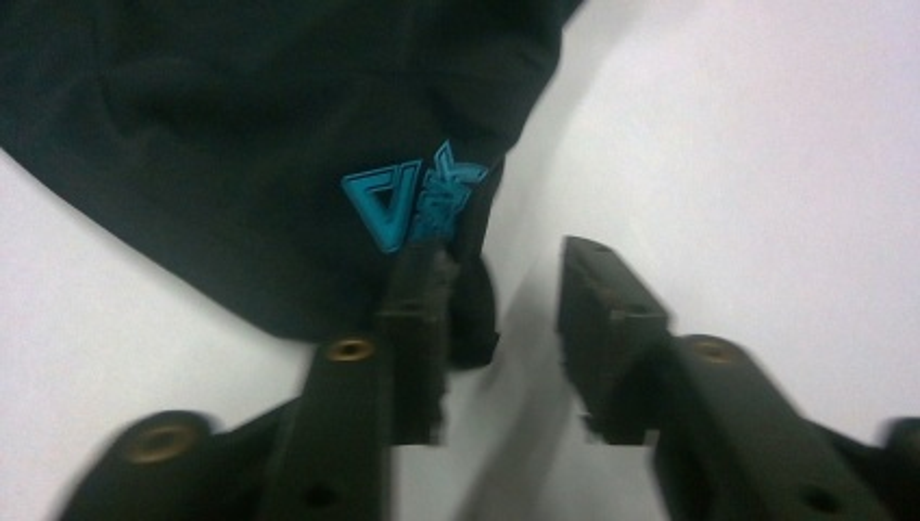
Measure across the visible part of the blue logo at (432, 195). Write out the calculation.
True span ≈ 3.0 cm
Edges: (364, 219), (485, 177)
Span in the image = √((485 - 364)² + (219 - 177)²) = 128 px
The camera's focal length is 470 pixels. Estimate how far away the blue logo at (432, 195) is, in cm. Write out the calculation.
Depth = focal length · true span / span in the image = 470 · 3.0 / 128 = 11.0 cm
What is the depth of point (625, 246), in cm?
12.0
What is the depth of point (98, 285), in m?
0.12
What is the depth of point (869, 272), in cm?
11.3
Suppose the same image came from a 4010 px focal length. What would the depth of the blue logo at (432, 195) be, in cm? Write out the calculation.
Depth = focal length · true span / span in the image = 4010 · 3.0 / 128 = 94.0 cm
